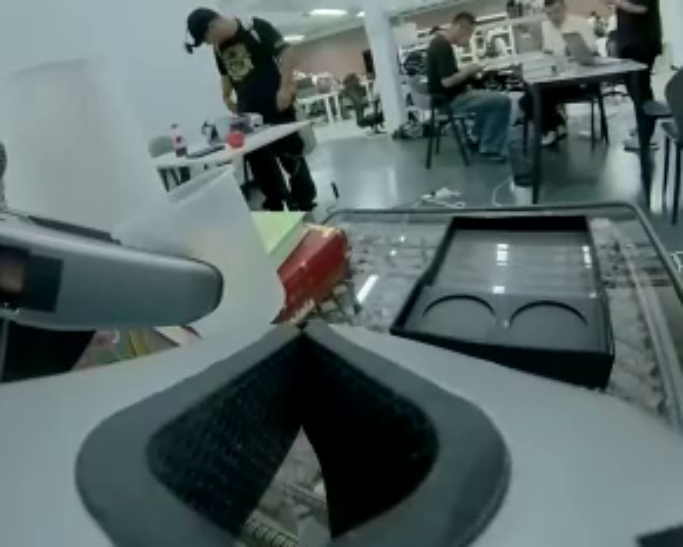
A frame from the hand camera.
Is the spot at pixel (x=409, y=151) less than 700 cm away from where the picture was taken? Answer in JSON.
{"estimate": true}
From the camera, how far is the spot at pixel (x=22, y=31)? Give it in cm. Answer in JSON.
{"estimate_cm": 131.3}
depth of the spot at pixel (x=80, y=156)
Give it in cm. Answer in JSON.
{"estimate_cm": 21.9}
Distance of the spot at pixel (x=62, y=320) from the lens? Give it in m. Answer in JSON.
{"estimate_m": 0.106}
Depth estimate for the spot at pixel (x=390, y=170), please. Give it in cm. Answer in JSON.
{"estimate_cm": 309.4}
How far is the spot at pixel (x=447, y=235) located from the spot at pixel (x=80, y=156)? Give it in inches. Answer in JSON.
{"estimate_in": 20.4}
